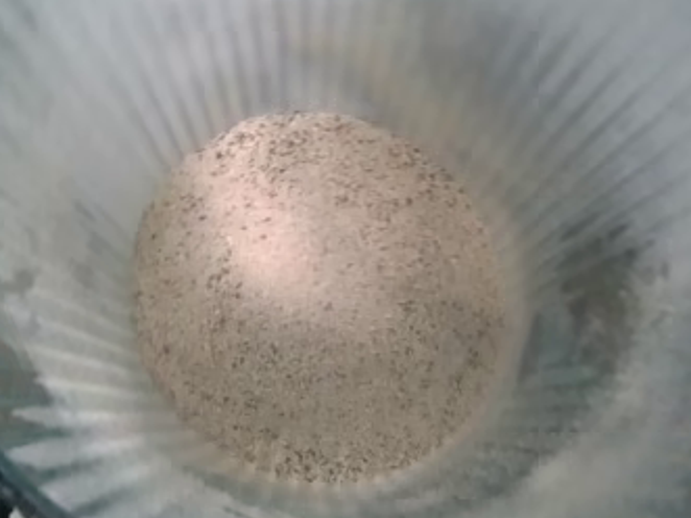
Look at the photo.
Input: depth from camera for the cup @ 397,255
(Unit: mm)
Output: 146mm
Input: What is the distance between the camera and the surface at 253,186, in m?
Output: 0.146m
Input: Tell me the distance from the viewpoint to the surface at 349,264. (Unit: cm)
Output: 14.4cm
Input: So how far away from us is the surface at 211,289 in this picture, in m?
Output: 0.139m
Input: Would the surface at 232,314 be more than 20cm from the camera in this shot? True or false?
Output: False
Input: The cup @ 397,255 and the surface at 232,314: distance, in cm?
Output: 3.7cm
